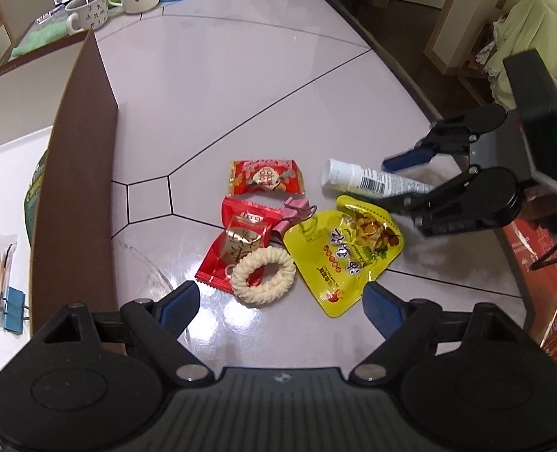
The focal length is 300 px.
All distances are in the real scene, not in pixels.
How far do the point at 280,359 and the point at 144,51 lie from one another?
460 mm

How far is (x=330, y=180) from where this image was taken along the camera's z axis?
0.271 m

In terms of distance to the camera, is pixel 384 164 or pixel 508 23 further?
pixel 508 23

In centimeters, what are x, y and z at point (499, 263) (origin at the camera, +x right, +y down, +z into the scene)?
(25.1, 4.6, 27.7)

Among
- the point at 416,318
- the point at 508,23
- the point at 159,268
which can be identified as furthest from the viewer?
the point at 508,23

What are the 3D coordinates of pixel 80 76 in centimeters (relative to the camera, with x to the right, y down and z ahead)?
(-17.0, -12.5, 19.5)

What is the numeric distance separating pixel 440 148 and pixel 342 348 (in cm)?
19.7

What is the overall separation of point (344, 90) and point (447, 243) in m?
0.235

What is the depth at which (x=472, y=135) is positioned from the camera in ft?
0.705

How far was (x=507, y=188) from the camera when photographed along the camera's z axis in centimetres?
16.2

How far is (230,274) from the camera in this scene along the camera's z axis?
242 mm

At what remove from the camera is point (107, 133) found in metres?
0.275

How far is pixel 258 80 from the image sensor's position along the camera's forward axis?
36.3 cm

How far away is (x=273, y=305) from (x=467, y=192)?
0.174 metres

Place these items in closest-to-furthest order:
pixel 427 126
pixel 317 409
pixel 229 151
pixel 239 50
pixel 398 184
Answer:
pixel 317 409 < pixel 398 184 < pixel 229 151 < pixel 427 126 < pixel 239 50

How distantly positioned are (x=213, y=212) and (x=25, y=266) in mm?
207

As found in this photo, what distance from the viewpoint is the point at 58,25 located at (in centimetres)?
38.8

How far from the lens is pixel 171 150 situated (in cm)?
30.0

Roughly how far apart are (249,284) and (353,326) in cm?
9.3

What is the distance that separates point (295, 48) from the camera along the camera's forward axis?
40.6 centimetres

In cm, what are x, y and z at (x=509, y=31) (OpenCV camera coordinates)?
(136.6, -113.0, 111.3)

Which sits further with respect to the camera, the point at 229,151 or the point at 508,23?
the point at 508,23

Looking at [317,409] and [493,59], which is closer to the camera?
[317,409]
